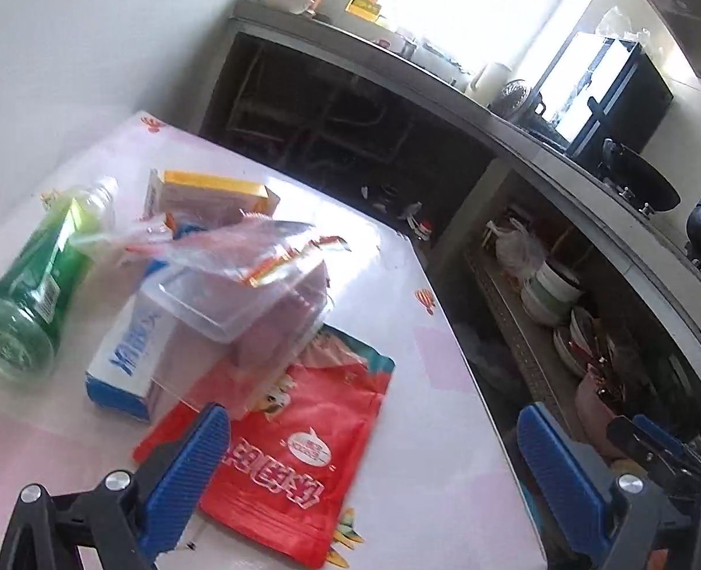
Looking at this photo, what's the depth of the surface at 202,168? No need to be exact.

approx. 50 cm

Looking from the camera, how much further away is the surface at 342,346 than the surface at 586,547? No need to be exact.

approx. 27 cm

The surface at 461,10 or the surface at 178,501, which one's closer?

the surface at 178,501

